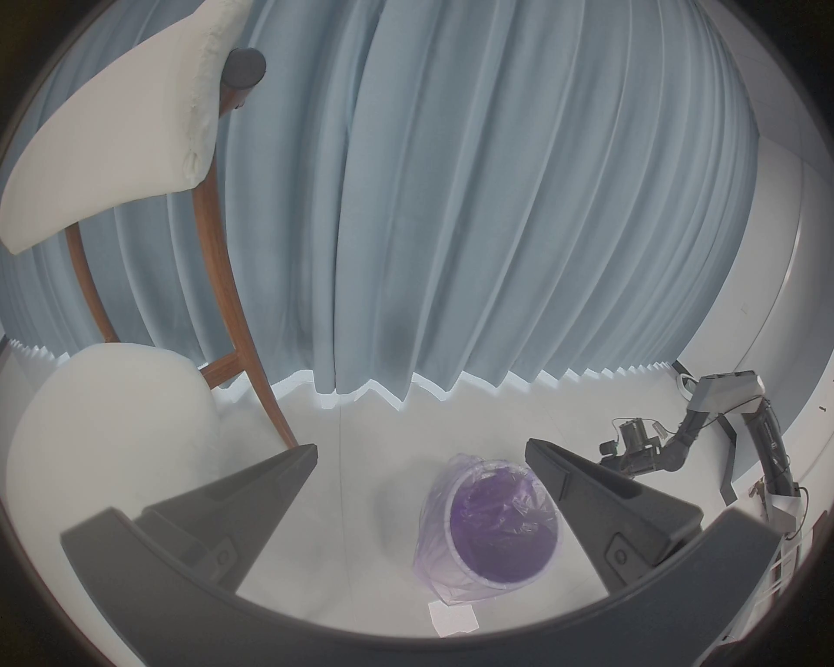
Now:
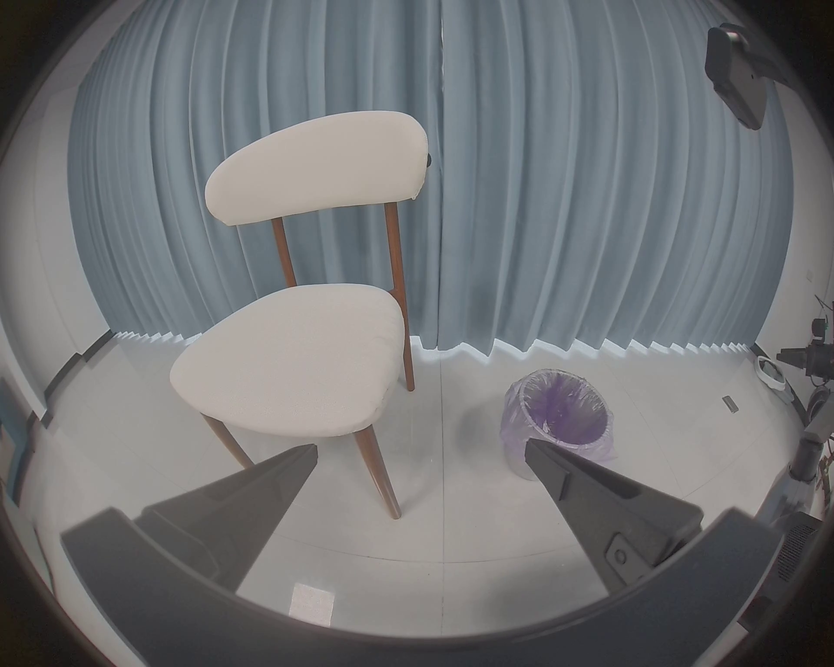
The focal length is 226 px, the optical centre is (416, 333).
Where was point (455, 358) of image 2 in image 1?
[361, 402]
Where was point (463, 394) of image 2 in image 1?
[370, 460]
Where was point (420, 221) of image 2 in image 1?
[308, 216]
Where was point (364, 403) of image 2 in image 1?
out of view
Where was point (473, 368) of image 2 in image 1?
[384, 417]
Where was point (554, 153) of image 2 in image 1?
[527, 141]
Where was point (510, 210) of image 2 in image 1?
[450, 213]
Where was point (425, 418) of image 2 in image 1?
[320, 502]
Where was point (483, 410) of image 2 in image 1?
[396, 483]
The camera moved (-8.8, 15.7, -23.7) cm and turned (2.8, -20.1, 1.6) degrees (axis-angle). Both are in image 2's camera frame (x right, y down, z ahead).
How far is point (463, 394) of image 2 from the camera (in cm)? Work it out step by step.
Same point in image 1: (370, 460)
Lens distortion: too large to triangulate
Depth ≈ 79.0 cm
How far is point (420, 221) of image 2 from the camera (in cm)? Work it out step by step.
Same point in image 1: (308, 216)
Lens distortion: too large to triangulate
Depth ≈ 71.4 cm
